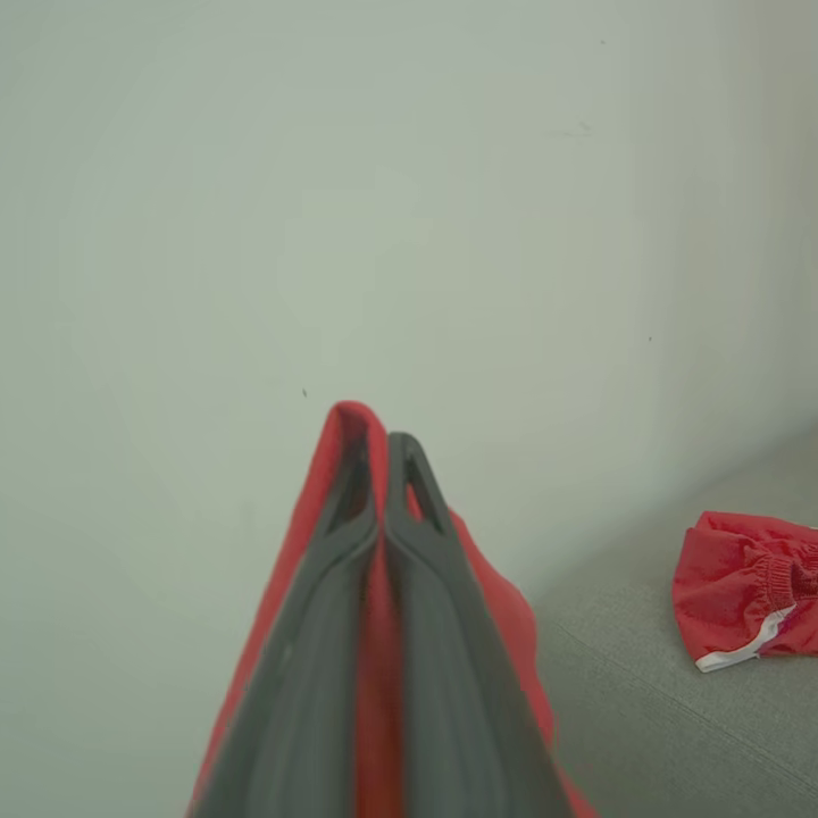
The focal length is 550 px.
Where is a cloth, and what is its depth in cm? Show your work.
Position in the image: (770, 572)
Endpoints: (764, 654), (776, 518)
Size in pixels = sqrt((776 - 764)^2 + (654 - 518)^2) = 137 px
Physical size: about 12.1 cm
Depth = focal length * physical size / size in pixels = 550 * 12.1 / 137 = 48.6 cm
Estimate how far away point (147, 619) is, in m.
0.535
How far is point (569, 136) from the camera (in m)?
0.691
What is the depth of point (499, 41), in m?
0.606
